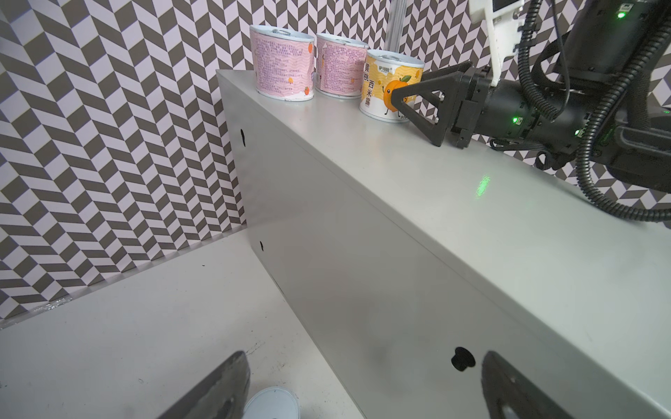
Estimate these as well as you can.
How far above or below the gripper's pointing line is the pink-labelled can at (283, 48) in the wrist camera image?
=> 0.140 meters up
Does the TCP fall short of the pink-labelled can at (283, 48) after 0.4 meters along its heading? (yes/no)
=> no
How far to the side of the end effector does the pink-labelled can at (283, 48) lie?
=> 0.083 meters left
